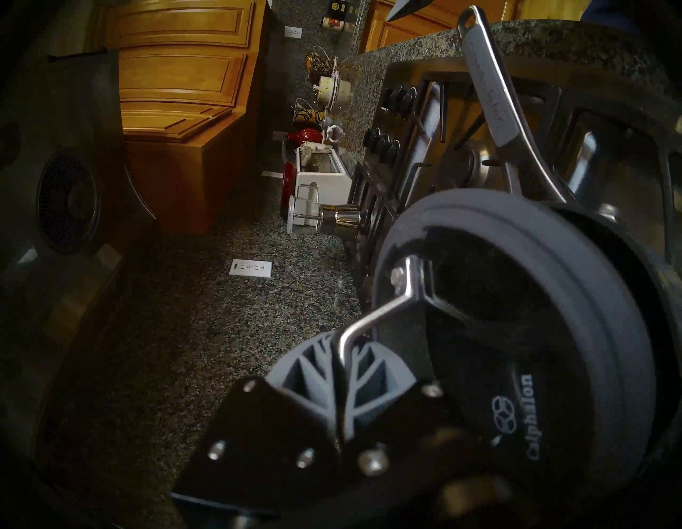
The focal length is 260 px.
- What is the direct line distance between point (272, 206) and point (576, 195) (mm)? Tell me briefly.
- approx 1026 millimeters
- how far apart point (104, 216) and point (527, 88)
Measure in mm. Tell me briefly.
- ~829 millimeters
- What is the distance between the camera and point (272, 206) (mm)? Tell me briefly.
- About 1064 millimeters from the camera.
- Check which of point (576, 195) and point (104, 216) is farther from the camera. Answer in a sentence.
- That's point (104, 216).
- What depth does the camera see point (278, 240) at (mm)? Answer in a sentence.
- I'd say 865 millimeters.
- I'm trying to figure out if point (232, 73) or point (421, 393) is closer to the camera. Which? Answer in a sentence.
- Point (421, 393) is in front.
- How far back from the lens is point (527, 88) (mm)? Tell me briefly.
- Maybe 192 millimeters.
